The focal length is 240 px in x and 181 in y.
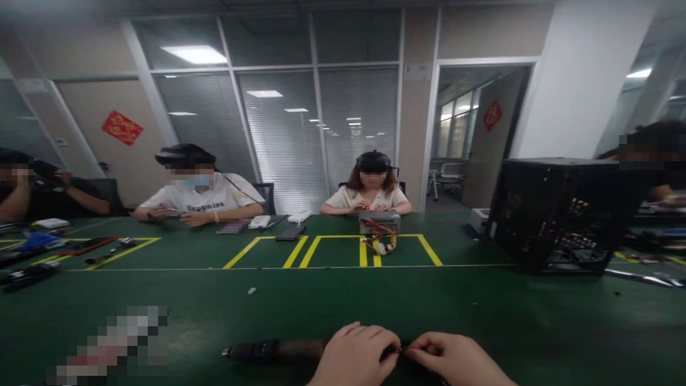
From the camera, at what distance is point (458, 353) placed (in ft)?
0.869

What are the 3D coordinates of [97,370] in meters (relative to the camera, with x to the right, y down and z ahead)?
(-0.399, 0.380, 0.353)

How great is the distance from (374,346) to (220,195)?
125.1 cm

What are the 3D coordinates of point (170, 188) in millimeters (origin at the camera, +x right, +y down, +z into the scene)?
(-872, -14, 1312)

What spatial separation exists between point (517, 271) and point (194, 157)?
1358 millimetres

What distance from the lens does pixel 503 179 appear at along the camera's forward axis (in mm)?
748

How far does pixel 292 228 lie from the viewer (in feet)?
3.462

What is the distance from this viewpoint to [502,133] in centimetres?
300.0

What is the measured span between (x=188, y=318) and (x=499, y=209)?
35.82 inches

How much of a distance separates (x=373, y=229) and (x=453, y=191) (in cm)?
449.4

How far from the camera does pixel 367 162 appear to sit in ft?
4.188

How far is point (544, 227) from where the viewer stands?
0.549m

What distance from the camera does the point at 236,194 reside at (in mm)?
1261

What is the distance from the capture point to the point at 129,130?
325.3 centimetres

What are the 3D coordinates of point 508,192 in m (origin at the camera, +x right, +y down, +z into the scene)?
(0.498, 0.000, 0.711)

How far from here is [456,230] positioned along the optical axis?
3.274 feet
